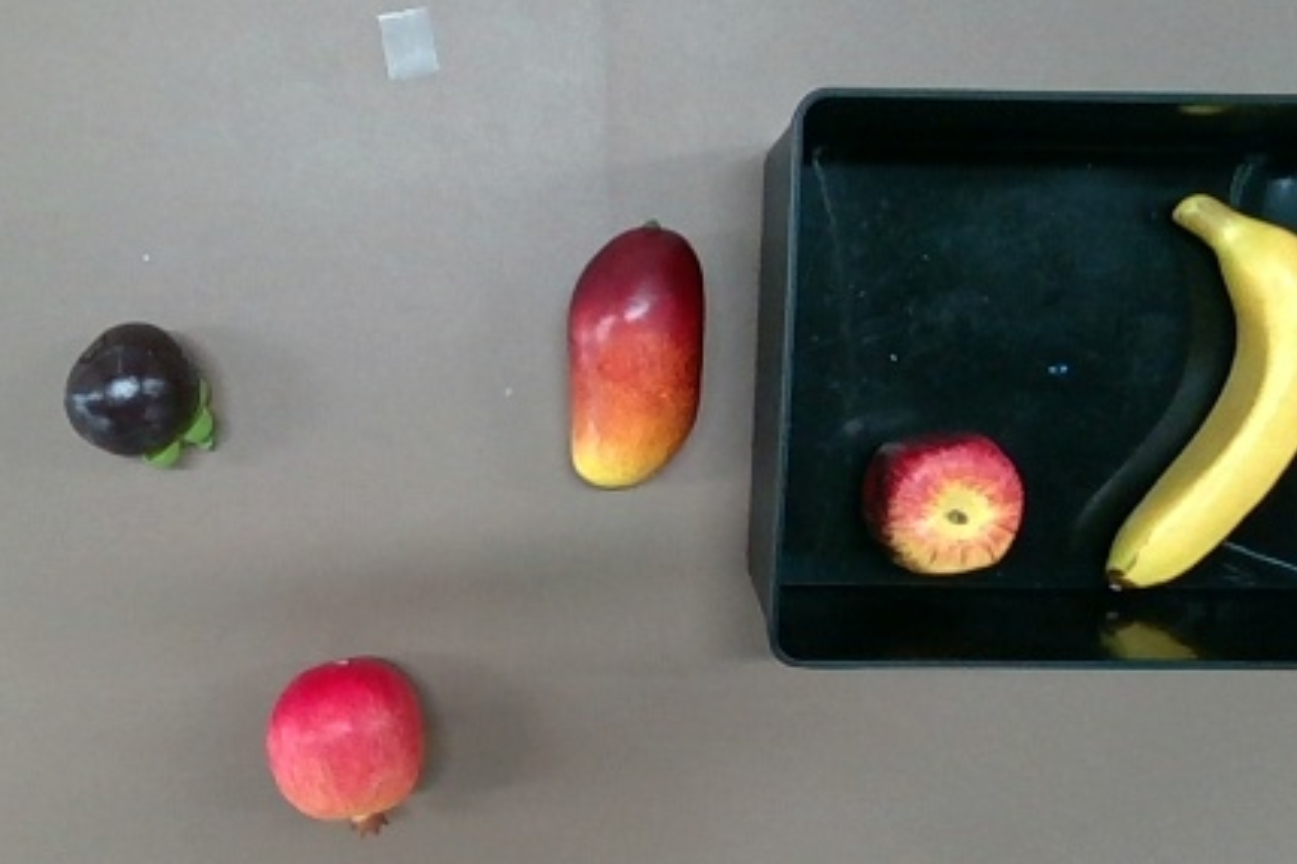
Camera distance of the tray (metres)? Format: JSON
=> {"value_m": 0.57}
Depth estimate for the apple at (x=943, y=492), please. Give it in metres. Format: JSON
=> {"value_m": 0.53}
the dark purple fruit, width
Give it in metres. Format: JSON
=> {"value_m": 0.06}
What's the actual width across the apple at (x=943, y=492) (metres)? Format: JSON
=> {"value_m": 0.07}
